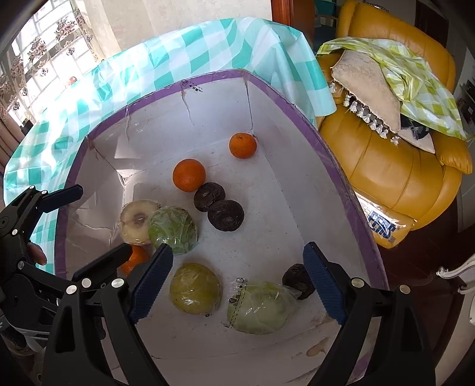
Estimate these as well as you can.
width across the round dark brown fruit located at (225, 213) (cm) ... 4.0
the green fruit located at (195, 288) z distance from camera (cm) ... 16.6
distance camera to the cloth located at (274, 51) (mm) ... 164
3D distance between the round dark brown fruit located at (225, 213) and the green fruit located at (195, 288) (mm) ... 86
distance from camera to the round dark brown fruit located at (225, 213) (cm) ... 19.6
